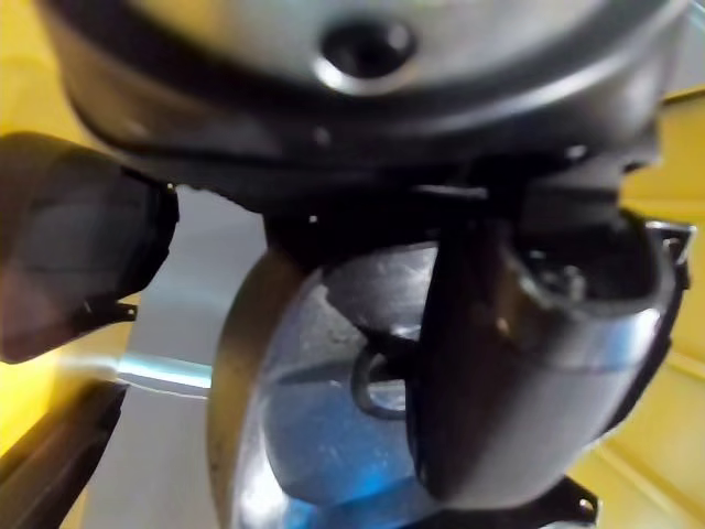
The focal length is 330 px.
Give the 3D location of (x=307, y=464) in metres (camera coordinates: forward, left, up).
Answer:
(0.088, 0.016, -0.048)

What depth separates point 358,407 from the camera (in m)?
0.087

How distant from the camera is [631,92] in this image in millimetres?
44

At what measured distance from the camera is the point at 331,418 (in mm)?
86

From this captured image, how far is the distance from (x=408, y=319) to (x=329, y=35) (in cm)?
5.7

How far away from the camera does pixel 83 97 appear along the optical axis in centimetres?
5.1

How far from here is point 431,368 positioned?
6.6 centimetres

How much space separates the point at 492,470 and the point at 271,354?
4.9cm

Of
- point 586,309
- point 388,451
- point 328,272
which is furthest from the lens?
point 388,451

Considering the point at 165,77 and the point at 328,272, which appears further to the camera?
the point at 328,272

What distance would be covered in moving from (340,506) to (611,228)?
0.096m

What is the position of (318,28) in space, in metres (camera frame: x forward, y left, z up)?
(0.041, 0.006, 0.032)

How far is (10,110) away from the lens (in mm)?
169

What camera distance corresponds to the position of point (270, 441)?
8.0 cm

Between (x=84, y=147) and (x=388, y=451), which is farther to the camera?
(x=84, y=147)

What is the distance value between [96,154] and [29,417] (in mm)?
259

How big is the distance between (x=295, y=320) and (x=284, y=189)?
0.027 metres

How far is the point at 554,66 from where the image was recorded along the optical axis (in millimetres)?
42

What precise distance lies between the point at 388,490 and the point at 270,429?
4.3 cm

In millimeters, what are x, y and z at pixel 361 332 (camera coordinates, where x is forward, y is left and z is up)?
(79, 2, -12)

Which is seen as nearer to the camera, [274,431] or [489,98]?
[489,98]

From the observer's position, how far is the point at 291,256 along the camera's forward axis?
7.3 centimetres

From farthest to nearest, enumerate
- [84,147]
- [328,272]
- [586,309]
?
[84,147] → [328,272] → [586,309]
